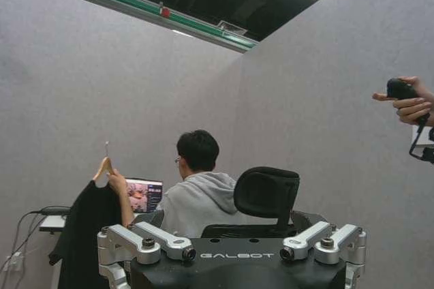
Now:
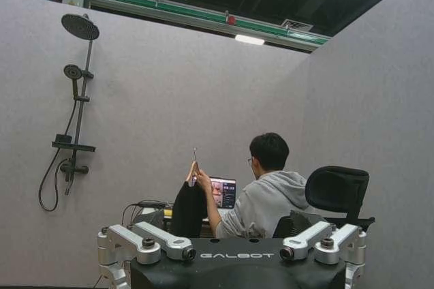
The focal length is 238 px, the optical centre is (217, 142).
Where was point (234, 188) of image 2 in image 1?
[160, 191]
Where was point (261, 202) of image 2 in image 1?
[184, 210]
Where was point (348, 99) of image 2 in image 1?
[279, 101]
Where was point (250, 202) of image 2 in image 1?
[173, 207]
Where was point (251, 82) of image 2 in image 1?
[183, 77]
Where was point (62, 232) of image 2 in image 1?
out of view
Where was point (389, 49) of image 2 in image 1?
[316, 52]
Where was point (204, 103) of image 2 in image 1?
[129, 96]
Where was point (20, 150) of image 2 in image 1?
out of view
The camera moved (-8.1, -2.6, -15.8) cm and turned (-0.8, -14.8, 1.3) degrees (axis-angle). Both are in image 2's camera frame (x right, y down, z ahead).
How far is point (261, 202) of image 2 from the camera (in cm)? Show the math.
Match in image 1: (184, 210)
Lens distortion: small
Corrected for the turn = (184, 210) rotated by (0.8, 14.8, -1.3) degrees = (247, 206)
Disparity in x = 247 - 261 = -14 px
Pixels from centre = 247 - 217 = 30 px
Depth = (focal length · move right - pixels from centre · move ahead) / disparity = (238 · (-8.1) - 30 · (-15.8)) / (-14) = (-1927.8 - (-474)) / (-14) = -1453.8 / (-14) = 103.8 cm
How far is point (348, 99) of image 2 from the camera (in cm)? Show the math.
Match in image 1: (279, 101)
Lens distortion: small
Corrected for the turn = (279, 101) rotated by (0.8, 14.8, -1.3) degrees = (350, 91)
Disparity in y = 91 - 99 = -8 px, too small to triangulate
Estimated depth ≈ 161.6 cm
